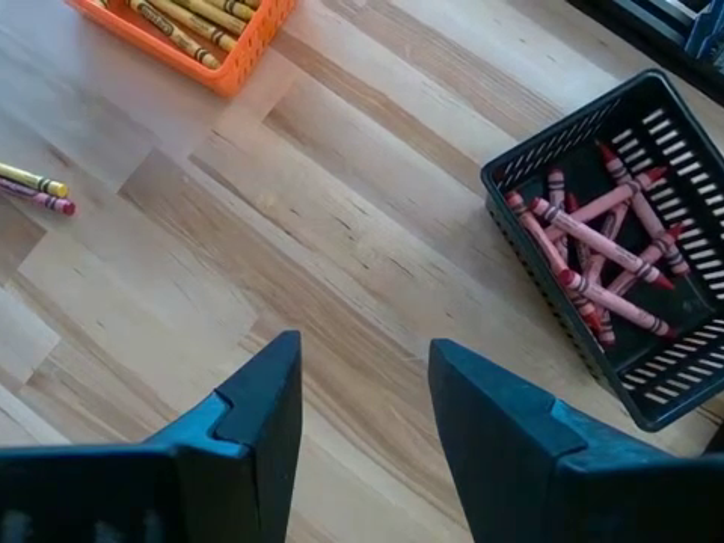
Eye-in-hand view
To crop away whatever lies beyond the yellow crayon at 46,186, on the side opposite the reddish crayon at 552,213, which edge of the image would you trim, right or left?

left

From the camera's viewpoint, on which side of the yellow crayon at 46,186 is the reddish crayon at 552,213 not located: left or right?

left

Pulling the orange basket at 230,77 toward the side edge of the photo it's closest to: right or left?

left

